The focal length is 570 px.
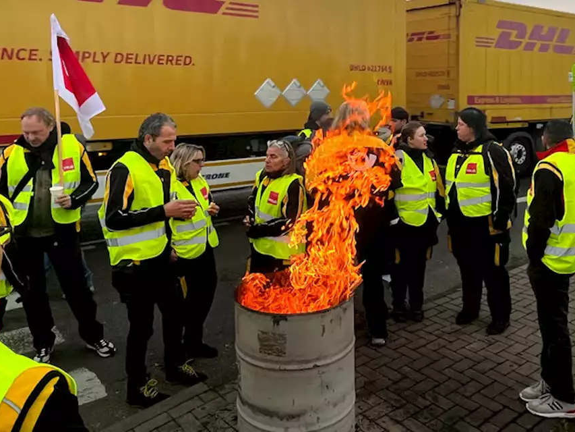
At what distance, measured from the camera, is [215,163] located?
9.80m

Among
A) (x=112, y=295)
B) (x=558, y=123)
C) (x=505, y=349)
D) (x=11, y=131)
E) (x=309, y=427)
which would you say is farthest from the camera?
(x=11, y=131)

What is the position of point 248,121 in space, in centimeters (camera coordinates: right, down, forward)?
(-65, -160, 979)

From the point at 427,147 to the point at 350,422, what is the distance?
2976mm

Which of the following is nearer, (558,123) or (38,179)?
(558,123)

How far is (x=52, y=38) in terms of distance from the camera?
468 cm

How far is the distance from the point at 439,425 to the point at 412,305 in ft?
5.95

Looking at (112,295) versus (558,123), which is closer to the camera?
(558,123)

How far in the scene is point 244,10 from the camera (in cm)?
937

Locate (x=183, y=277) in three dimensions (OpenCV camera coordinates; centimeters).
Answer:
(-77, 46, 434)

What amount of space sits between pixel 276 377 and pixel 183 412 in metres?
1.38

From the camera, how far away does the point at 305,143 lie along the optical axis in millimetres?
5348

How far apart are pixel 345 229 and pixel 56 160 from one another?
2633 millimetres

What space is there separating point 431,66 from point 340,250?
10373 mm

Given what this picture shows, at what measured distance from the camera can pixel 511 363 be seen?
447 cm

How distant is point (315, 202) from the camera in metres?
3.86

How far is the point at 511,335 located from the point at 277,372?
2.94 m

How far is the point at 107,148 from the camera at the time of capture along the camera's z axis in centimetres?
876

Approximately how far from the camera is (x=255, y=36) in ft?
31.3

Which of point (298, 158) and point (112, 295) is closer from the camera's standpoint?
point (298, 158)

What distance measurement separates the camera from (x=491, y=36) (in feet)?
40.9

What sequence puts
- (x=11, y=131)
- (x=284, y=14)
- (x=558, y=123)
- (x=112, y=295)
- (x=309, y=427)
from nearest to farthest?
(x=309, y=427), (x=558, y=123), (x=112, y=295), (x=11, y=131), (x=284, y=14)

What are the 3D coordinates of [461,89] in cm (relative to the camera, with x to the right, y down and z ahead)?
(382, -278, 1218)
